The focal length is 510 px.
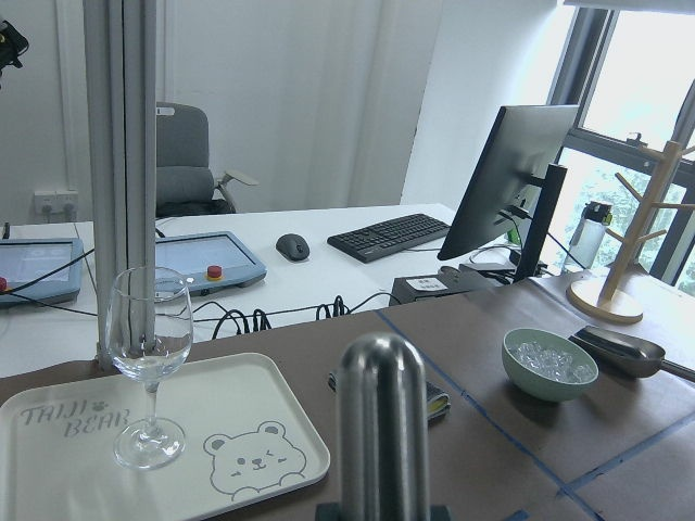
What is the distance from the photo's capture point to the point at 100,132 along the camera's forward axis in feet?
1.654

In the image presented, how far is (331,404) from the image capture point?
0.640m

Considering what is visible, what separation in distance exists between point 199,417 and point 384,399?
0.529 m

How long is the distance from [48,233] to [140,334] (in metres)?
0.812

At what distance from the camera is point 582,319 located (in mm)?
972

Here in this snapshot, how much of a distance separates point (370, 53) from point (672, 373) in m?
1.998

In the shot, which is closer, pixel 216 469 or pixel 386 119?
pixel 216 469

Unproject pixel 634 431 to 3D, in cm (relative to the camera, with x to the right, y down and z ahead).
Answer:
(39.4, 23.1, 69.2)

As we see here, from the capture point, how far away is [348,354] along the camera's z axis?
0.118 m

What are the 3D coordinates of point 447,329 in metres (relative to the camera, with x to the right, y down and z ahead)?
(0.170, 0.112, 0.858)

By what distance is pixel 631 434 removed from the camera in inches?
26.94

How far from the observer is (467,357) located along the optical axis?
0.788m

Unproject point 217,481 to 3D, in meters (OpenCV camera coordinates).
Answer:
(-0.131, 0.220, 0.509)

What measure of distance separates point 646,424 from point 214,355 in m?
0.612

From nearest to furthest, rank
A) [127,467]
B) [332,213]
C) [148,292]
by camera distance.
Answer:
1. [148,292]
2. [127,467]
3. [332,213]

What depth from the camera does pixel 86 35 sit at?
1.519 ft

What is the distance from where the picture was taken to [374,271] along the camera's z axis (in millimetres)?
1245

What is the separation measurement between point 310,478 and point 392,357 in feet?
1.500

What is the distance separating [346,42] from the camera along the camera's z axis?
94.80 inches

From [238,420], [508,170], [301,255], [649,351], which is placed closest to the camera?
[238,420]

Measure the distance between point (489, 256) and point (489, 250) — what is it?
54 millimetres

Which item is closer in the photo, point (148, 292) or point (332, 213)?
point (148, 292)

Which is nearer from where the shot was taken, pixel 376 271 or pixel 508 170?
pixel 508 170
